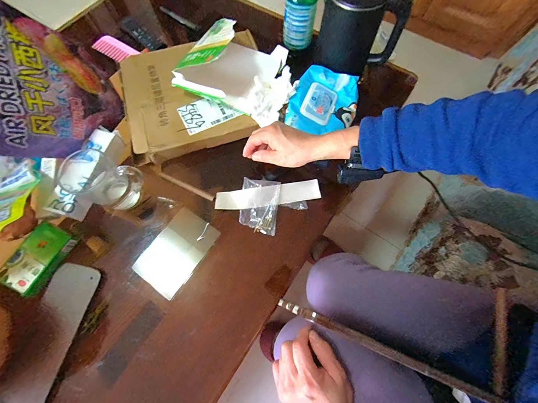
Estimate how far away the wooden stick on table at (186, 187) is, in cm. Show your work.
Edges: (157, 173), (214, 199)
True span ≈ 12.5 cm
Span in pixels = √((214 - 157)² + (199 - 173)²) = 63 px
Focal length ≈ 230 px
Distance = focal length · true span / span in pixels = 230 · 12.5 / 63 = 45.6 cm
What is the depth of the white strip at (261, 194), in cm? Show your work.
Edges: (215, 203), (319, 188)
True span ≈ 20.7 cm
Span in pixels = √((319 - 215)² + (203 - 188)²) = 105 px
Distance = focal length · true span / span in pixels = 230 · 20.7 / 105 = 45.3 cm
